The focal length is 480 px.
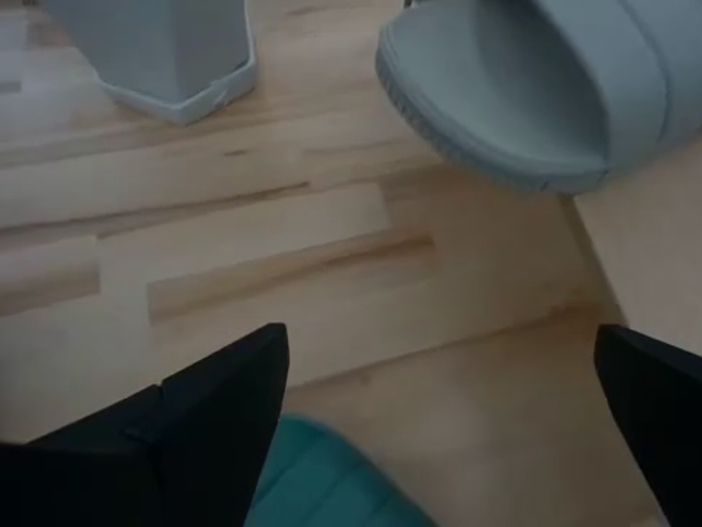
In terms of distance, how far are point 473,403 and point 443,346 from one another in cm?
4.2

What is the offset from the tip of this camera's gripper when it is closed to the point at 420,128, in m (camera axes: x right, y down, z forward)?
(0.006, -0.073, 0.078)

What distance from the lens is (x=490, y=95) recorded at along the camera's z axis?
18.6cm

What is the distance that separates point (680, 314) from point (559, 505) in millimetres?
169

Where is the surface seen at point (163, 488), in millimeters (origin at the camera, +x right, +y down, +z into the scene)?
(-24, 29, 63)

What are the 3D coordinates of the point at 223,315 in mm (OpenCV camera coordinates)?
(-86, 35, 332)

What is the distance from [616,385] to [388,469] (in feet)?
0.74

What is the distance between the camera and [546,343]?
318 mm

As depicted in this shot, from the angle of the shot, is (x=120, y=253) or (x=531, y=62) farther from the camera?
(x=120, y=253)

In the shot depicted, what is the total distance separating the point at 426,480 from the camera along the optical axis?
28.8cm

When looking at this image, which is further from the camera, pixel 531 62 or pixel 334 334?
pixel 334 334

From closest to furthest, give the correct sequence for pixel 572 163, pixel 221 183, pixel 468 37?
pixel 572 163
pixel 468 37
pixel 221 183

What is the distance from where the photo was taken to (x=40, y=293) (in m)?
0.34

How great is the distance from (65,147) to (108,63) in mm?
79

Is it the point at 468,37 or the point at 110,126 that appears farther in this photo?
the point at 110,126

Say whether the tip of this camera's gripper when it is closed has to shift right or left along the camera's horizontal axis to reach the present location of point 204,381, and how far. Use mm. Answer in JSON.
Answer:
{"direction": "left", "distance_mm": 45}

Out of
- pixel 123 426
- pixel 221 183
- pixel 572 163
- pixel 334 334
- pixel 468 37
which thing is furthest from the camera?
pixel 221 183

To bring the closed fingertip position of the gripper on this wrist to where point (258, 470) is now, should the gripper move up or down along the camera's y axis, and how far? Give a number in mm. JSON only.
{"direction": "down", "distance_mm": 20}

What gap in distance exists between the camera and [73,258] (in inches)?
13.75

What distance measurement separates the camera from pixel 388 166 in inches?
14.70

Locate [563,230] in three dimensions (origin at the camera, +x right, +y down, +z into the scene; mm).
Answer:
(164, -25, 349)

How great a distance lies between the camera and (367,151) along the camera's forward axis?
1.243 feet

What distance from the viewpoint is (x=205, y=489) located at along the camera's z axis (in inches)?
2.91

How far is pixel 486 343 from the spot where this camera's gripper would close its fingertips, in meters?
0.23

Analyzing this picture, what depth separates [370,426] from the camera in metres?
0.30

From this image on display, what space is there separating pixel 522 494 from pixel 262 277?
0.731ft

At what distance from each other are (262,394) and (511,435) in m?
0.25
